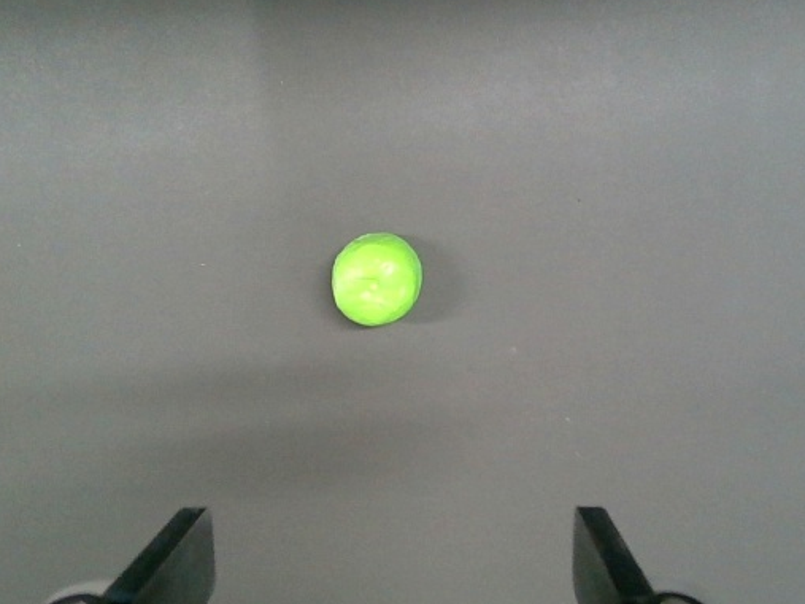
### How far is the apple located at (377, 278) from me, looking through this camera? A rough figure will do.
Looks like 49cm.

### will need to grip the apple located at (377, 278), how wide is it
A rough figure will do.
Probably around 8cm.

